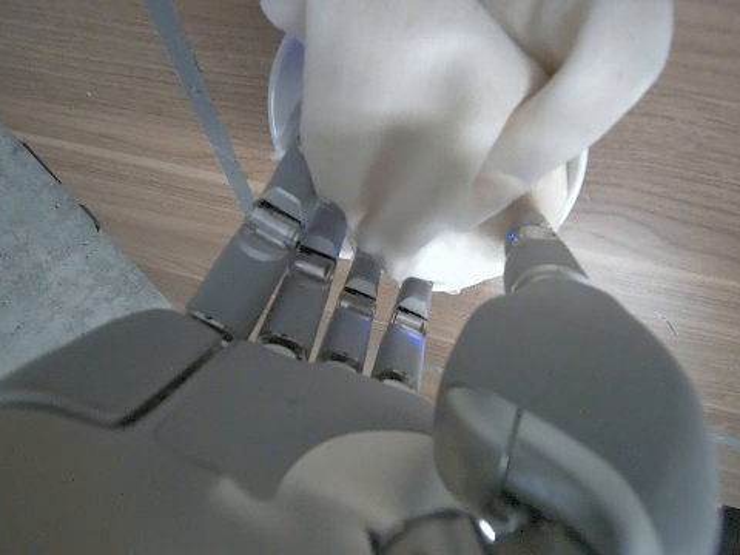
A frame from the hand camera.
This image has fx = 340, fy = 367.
Pixel column 96, row 227 and pixel column 136, row 190: which is further from the camera?
=> Pixel column 96, row 227, it's more distant.
Pixel column 649, row 250 and pixel column 110, row 256: which is further from the camera?
=> Pixel column 110, row 256, it's more distant.
Pixel column 198, row 256 and pixel column 216, row 23: which is further from the camera?
=> Pixel column 198, row 256, it's more distant.
How far is it from pixel column 136, row 190 over to pixel column 216, row 23, in cm? Round it.
=> Somewhere around 19 cm.
